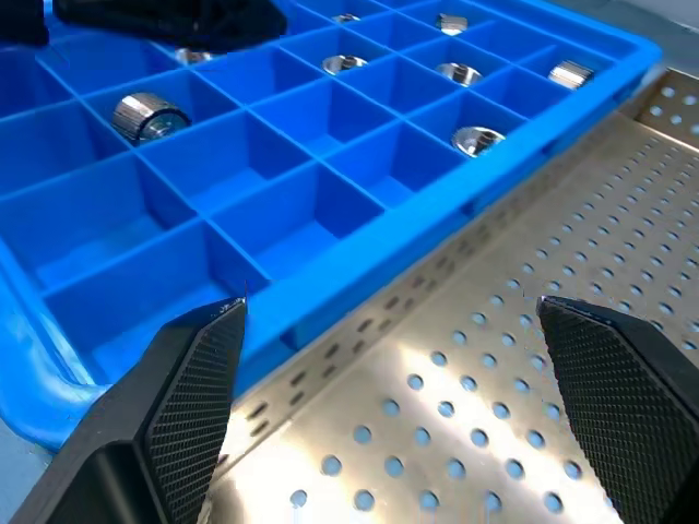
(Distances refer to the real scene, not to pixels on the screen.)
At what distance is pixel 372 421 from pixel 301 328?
2.56 inches

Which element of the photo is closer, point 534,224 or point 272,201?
point 272,201

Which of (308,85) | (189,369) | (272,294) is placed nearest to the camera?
(189,369)

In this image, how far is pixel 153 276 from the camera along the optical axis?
6.44 inches

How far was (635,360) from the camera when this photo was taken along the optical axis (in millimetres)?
69

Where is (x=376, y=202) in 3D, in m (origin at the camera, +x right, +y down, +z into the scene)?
(0.014, -0.025, 0.182)

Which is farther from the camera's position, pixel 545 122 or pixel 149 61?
pixel 149 61

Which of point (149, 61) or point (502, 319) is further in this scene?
point (149, 61)

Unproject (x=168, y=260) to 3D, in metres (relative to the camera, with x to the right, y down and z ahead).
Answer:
(-0.066, 0.000, 0.164)

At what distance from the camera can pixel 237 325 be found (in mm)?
94

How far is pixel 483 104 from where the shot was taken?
9.76 inches

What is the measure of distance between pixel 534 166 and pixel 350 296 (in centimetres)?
12.4

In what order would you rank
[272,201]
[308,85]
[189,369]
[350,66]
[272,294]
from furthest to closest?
1. [350,66]
2. [308,85]
3. [272,201]
4. [272,294]
5. [189,369]

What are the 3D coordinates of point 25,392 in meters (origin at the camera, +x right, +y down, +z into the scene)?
(-0.070, 0.029, 0.096)

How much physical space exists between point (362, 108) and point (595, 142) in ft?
0.558

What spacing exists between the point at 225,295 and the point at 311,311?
3.04 inches

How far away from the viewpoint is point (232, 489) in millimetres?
145

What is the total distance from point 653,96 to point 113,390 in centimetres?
40.5

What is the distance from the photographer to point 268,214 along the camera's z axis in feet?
0.623

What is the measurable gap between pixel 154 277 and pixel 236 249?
0.035 m

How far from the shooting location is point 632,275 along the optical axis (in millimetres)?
233

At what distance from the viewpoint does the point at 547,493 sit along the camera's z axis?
0.156 meters

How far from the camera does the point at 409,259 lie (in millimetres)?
156
